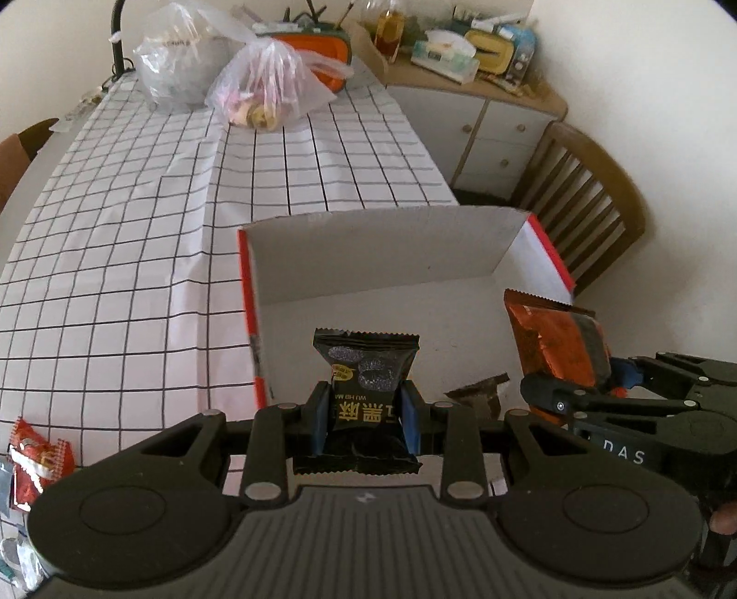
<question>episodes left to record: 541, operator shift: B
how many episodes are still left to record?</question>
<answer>541 episodes</answer>
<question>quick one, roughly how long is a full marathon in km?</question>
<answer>About 42.2 km</answer>
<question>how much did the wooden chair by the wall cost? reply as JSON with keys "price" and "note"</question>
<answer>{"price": null, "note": "can't tell the price from a photo"}</answer>
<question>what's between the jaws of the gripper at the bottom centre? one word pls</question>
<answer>Packet</answer>
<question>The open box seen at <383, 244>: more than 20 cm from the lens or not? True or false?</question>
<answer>True.</answer>
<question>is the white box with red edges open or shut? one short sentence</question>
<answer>The box is open.</answer>
